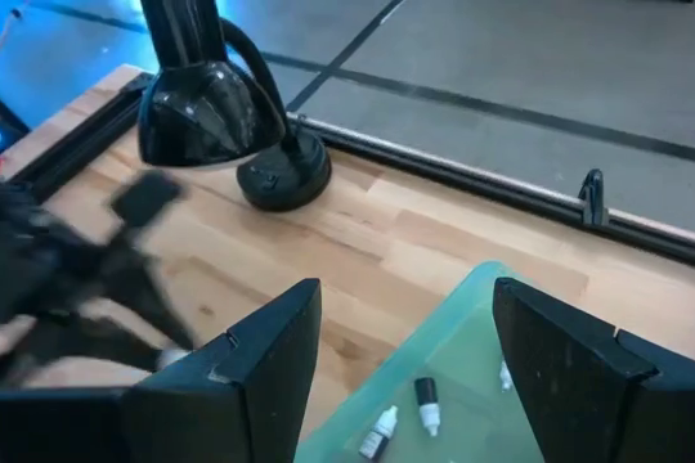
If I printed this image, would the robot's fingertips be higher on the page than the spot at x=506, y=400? Yep.
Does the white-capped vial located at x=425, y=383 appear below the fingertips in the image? Yep.
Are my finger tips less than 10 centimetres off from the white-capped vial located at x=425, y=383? Nope.
